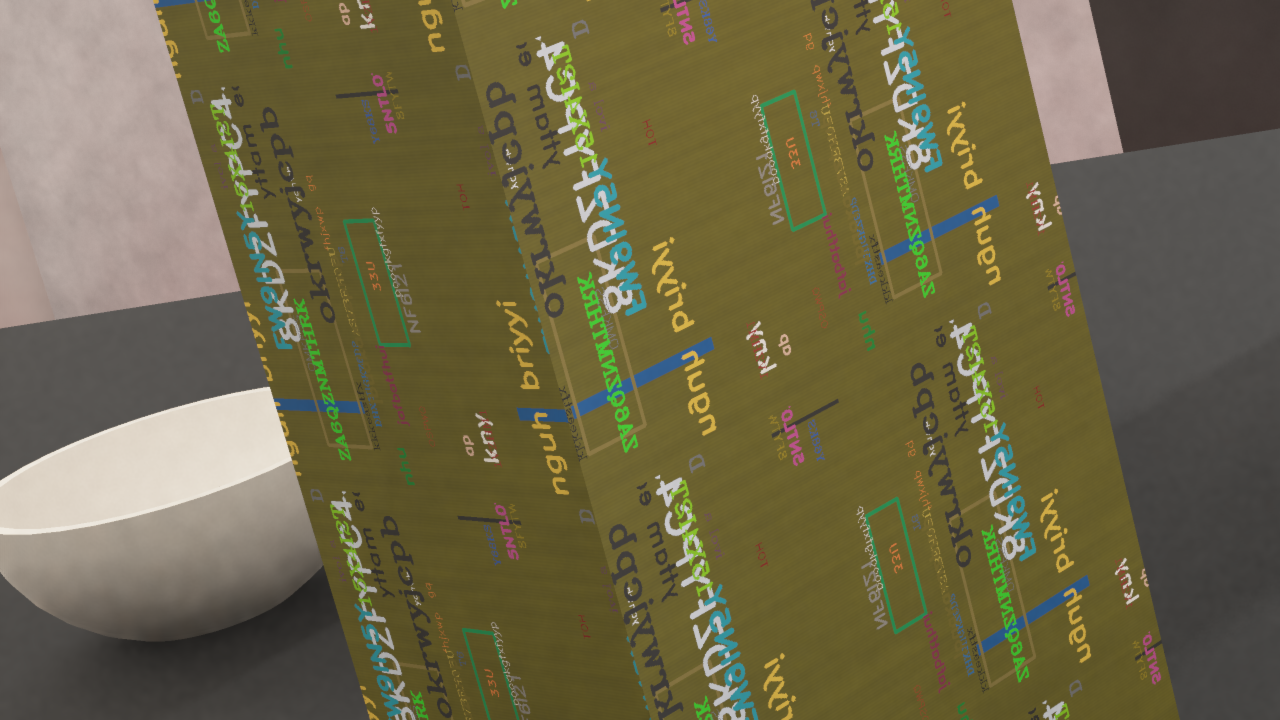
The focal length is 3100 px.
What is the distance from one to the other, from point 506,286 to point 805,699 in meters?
0.072

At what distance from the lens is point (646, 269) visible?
1.288ft

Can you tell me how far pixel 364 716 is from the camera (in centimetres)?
59.6

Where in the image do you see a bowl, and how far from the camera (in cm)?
(167, 547), 64.4 cm

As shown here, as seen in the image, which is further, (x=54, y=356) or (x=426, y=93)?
(x=54, y=356)

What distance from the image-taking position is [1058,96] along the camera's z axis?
10.979 ft

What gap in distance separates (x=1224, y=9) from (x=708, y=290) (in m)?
1.323

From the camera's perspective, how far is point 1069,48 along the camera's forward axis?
10.897 feet

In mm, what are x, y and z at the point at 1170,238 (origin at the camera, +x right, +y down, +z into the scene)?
(134, -31, 785)

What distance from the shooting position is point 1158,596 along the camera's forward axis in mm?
548

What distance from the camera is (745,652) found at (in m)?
0.405

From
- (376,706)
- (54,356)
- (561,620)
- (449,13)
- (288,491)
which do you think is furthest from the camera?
(54,356)

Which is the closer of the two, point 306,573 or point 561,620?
point 561,620

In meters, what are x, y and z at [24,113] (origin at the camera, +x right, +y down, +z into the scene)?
(-0.804, -0.322, 4.054)

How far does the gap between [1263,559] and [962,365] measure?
0.463 feet

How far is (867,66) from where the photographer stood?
41.8 centimetres

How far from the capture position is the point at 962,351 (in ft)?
1.416

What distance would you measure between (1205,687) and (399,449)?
158 millimetres
